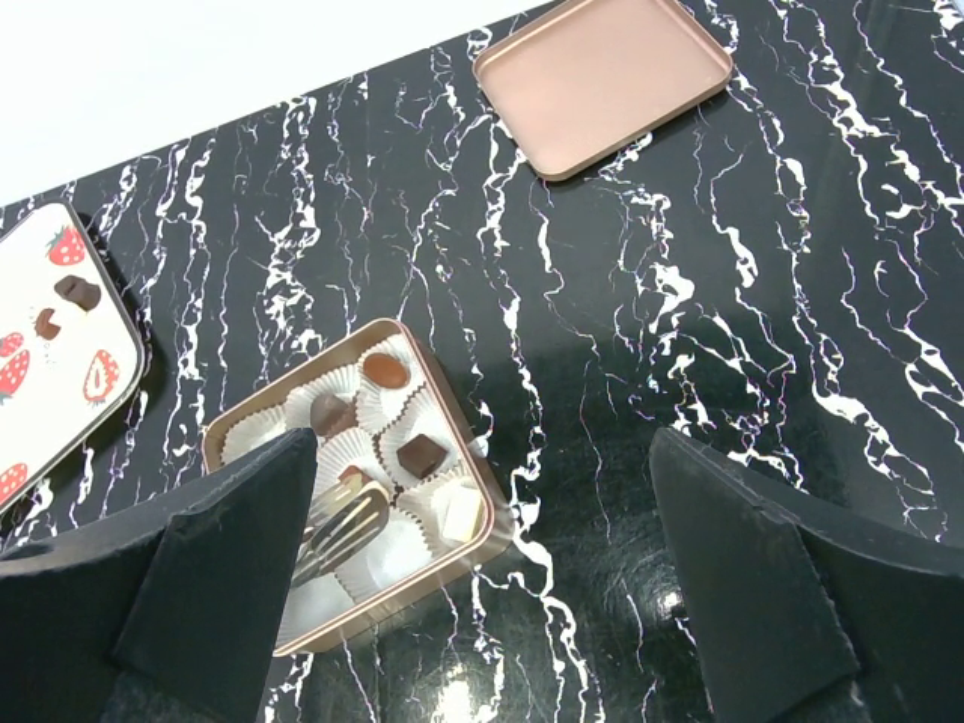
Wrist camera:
From the end effector fingertips to the chocolate at <419, 455> it is 29.1cm.
